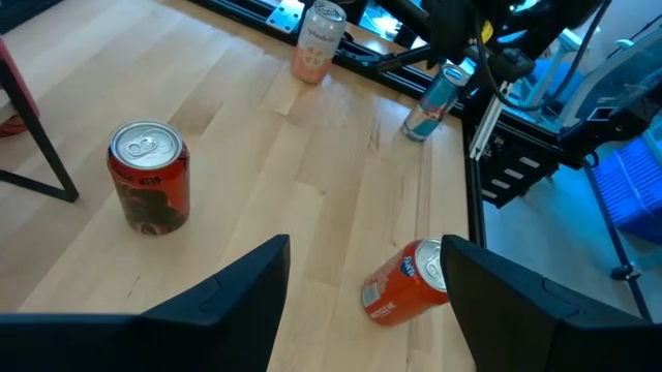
Hit the silver-and-blue can located at <438, 101> from its left side, as seen in the image: would it move toward the picture's middle?
No

With depth measured from the camera, does `depth(the red can located at <403, 290>) > depth(the silver-and-blue can located at <438, 101>)` hold?
No

When rendering a z-buffer whose values increase with distance from the camera, which has the smaller value, the silver-and-blue can located at <438, 101> or the red can located at <403, 290>?
The red can

